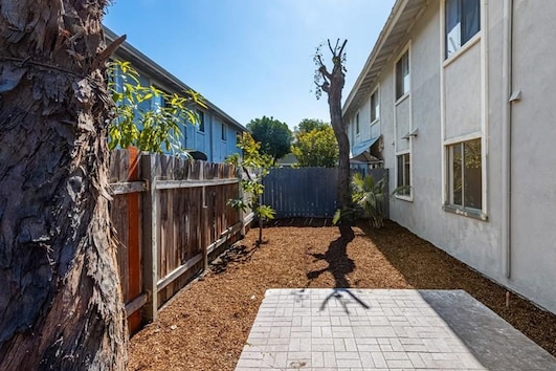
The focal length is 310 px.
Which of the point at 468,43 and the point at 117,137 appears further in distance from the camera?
the point at 468,43

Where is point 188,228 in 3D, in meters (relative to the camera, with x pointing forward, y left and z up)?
(4.94, 1.39, -0.68)

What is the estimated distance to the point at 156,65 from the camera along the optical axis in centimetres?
1003

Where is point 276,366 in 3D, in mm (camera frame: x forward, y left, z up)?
(2858, 1, -1672)

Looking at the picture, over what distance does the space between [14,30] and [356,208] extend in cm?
977

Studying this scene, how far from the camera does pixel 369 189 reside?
975 centimetres

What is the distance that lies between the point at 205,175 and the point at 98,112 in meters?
4.20

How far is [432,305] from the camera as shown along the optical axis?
4.07 m

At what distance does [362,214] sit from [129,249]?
28.4 feet

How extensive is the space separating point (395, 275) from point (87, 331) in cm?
498

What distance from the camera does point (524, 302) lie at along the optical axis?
13.2 ft

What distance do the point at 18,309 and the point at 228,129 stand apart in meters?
20.0

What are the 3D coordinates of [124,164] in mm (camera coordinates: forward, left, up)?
(3353, 1613, 228)

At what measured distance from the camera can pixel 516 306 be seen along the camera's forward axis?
3.95 metres

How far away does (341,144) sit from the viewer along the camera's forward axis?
10803 mm

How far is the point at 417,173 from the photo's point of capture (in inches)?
328

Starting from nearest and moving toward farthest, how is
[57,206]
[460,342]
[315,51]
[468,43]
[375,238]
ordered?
[57,206], [460,342], [468,43], [375,238], [315,51]

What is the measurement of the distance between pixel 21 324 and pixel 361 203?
8903mm

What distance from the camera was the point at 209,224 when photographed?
19.2ft

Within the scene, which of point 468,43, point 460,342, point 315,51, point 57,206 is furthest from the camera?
point 315,51

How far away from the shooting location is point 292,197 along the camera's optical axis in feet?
41.5

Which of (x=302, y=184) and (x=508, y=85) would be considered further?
(x=302, y=184)
